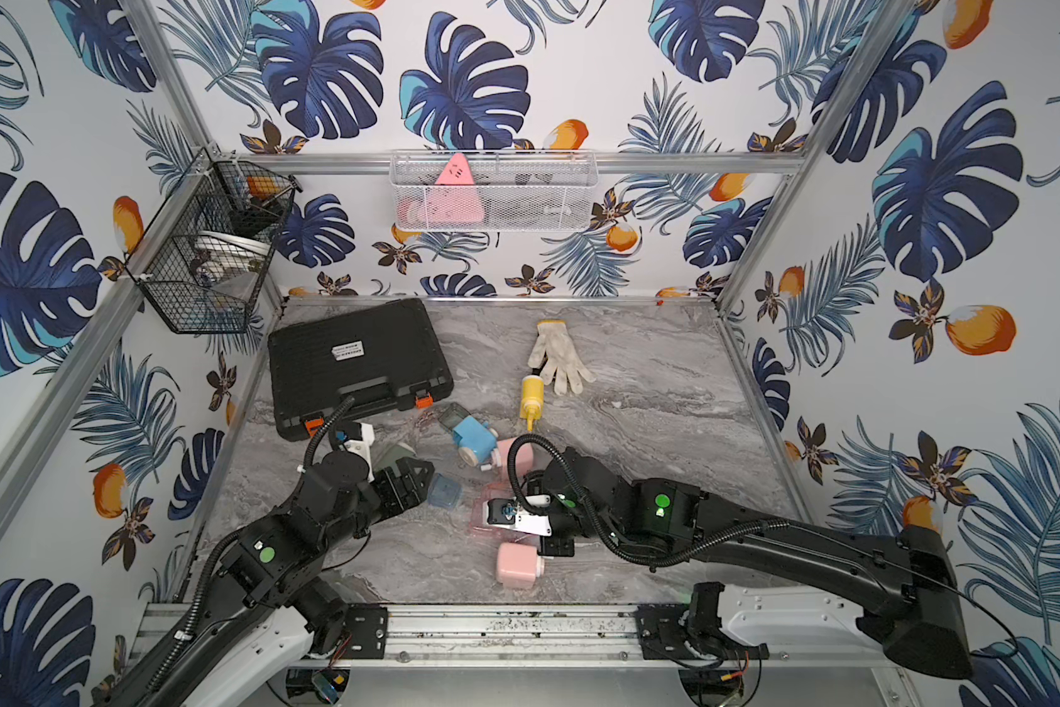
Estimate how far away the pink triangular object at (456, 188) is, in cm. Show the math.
Edges: (456, 155), (456, 222)
Actual span ≈ 12.8 cm
Apparent span = 222 - 155 = 67 px
Focal length ≈ 470 px
Distance from the camera = focal length · actual span / apparent span = 470 · 12.8 / 67 = 89.8 cm
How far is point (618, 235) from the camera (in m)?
1.120
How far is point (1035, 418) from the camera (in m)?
0.554
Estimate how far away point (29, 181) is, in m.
0.576
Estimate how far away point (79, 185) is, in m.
0.599
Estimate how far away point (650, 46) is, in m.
0.794
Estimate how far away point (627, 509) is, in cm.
55.5
